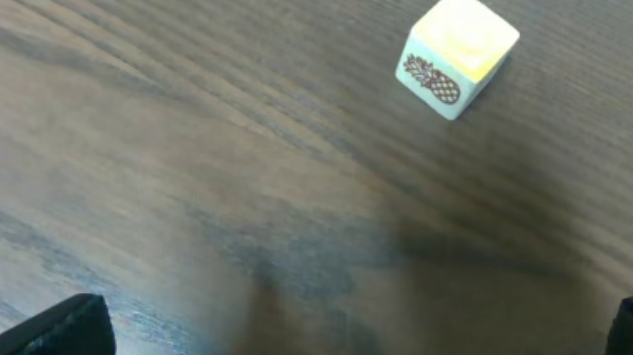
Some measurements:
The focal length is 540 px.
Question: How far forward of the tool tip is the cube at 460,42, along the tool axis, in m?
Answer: about 0.108 m

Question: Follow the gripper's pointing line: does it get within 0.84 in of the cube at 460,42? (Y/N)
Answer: N

